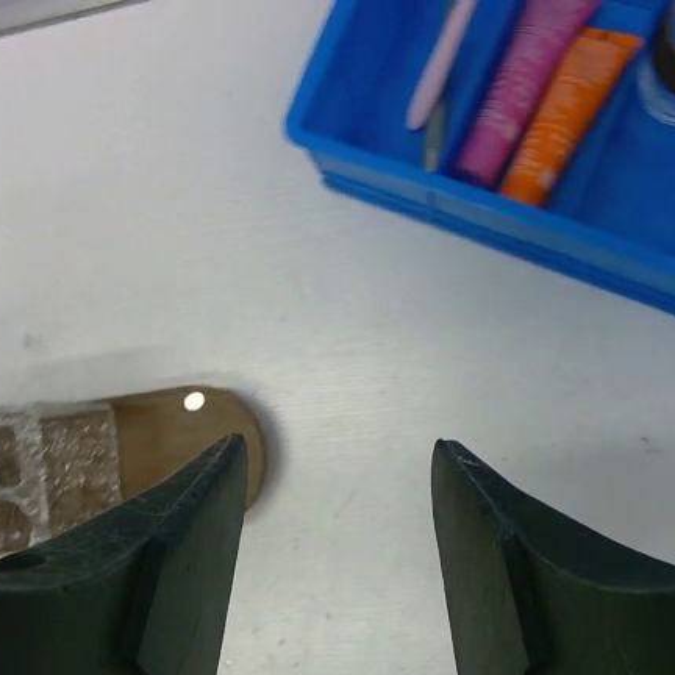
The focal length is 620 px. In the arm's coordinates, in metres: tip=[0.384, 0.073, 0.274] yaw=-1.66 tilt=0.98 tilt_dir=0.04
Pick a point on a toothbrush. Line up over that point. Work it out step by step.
Toothbrush: pixel (447, 47)
Going straight down, the gripper lands at: (419, 441)
Offset right in the image ≈ 0.024 m
Offset up in the image ≈ 0.249 m
Image right, in the arm's axes = (cos(yaw), sin(yaw)) = (cos(-1.66), sin(-1.66)) = (-0.089, -0.996)
Image up, in the arm's axes = (-sin(yaw), cos(yaw)) = (0.996, -0.089)
Move = offset right * image right + offset up * image up = 0.024 * (-0.089, -0.996) + 0.249 * (0.996, -0.089) = (0.246, -0.046) m
Target = tip + move = (0.384, 0.073) + (0.246, -0.046) = (0.630, 0.027) m
Distance to move = sqrt(0.246^2 + (-0.046)^2) = 0.250 m
Lined up before the move (within 0.02 m)? 0.250 >= 0.02, so no
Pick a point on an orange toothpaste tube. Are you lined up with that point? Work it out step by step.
Orange toothpaste tube: pixel (589, 71)
Going straight down, the gripper lands at: (419, 441)
Offset right in the image ≈ 0.114 m
Offset up in the image ≈ 0.235 m
Image right, in the arm's axes = (cos(yaw), sin(yaw)) = (cos(-1.66), sin(-1.66)) = (-0.089, -0.996)
Image up, in the arm's axes = (-sin(yaw), cos(yaw)) = (0.996, -0.089)
Move = offset right * image right + offset up * image up = 0.114 * (-0.089, -0.996) + 0.235 * (0.996, -0.089) = (0.224, -0.134) m
Target = tip + move = (0.384, 0.073) + (0.224, -0.134) = (0.608, -0.061) m
Distance to move = sqrt(0.224^2 + (-0.134)^2) = 0.261 m
Lined up (within 0.02 m)? 0.261 >= 0.02, so no
